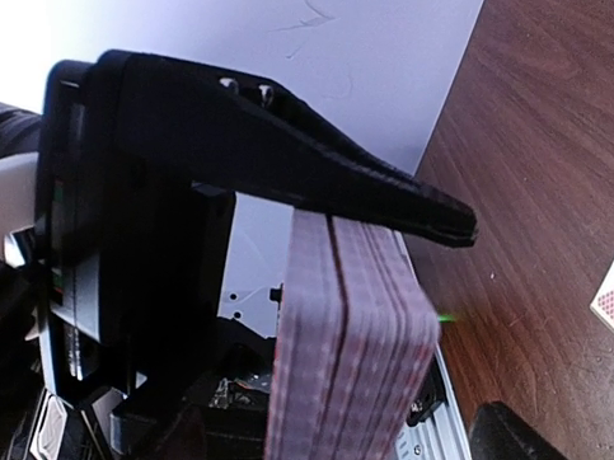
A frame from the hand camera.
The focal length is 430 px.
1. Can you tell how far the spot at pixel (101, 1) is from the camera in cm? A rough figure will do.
41cm.
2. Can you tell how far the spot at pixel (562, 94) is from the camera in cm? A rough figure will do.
26cm.
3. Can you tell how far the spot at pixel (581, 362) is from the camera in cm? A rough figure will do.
22cm.
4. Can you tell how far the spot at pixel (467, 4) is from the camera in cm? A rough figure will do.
40cm.
